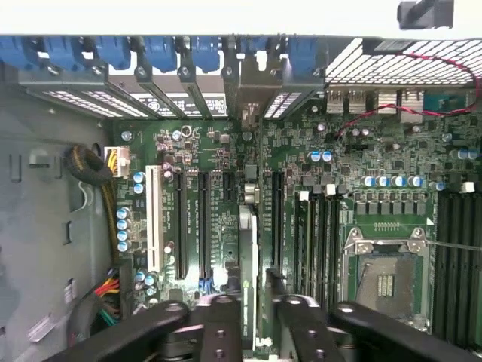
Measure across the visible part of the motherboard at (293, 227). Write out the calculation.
Physical size ≈ 30.2 cm
Edges: (117, 235), (474, 220)
Apparent size = √((474 - 117)² + (235 - 220)²) = 357 px
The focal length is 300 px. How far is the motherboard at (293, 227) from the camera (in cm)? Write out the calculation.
Depth = focal length × physical size / apparent size = 300 × 30.2 / 357 = 25.4 cm
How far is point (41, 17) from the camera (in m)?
0.095
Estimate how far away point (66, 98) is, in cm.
16.4
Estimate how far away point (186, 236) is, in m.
0.250
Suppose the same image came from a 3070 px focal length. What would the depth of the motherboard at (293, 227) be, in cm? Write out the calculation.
Depth = focal length × physical size / apparent size = 3070 × 30.2 / 357 = 259.7 cm
